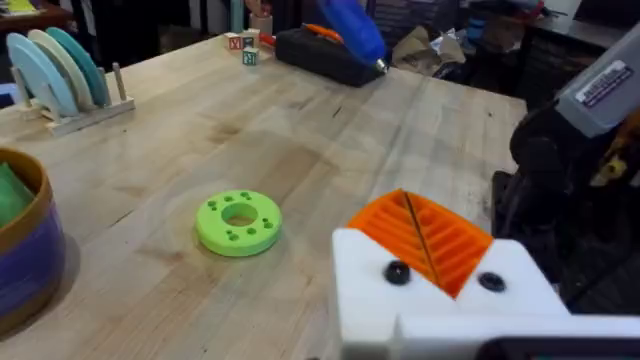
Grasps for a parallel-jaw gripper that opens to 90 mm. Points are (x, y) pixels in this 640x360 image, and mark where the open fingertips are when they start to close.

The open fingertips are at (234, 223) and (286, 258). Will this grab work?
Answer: Yes

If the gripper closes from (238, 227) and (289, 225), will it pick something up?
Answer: Yes

